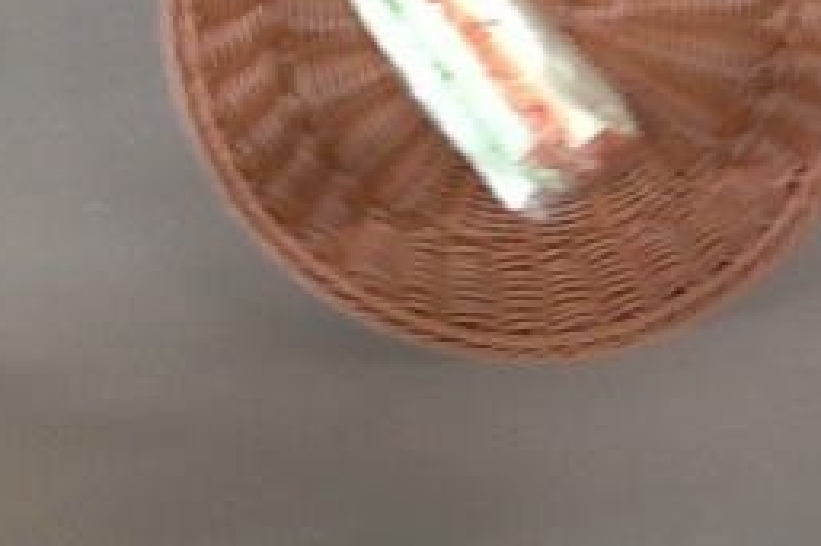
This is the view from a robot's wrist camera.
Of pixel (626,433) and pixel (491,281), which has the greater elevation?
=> pixel (491,281)
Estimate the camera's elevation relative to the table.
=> 558 mm
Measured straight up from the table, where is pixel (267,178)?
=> 37 mm
